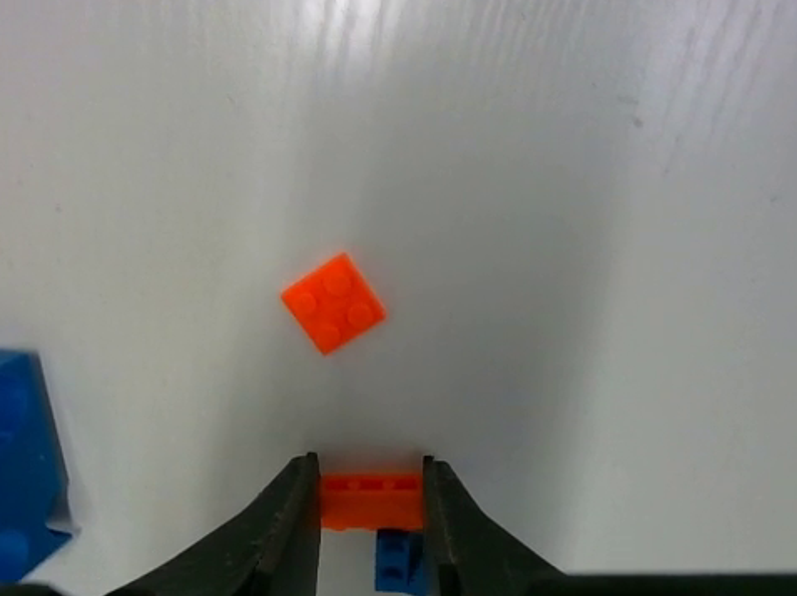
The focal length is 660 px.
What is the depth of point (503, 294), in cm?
13.4
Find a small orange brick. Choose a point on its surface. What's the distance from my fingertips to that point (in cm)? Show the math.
Where the fingertips would meet: pixel (372, 474), depth ≈ 14.9 cm
Small orange brick: pixel (335, 304), depth ≈ 13.4 cm
Forward = object depth - fingertip depth = 13.4 - 14.9 = -1.5 cm
Right of the fingertips ≈ -0.7 cm
Down from the fingertips ≈ -3.6 cm
Total distance = √(forward² + right² + down²) = √((-1.5)² + (-0.7)² + (-3.6)²) = 4.0 cm
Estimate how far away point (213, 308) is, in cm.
13.6
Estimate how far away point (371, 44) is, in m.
0.12
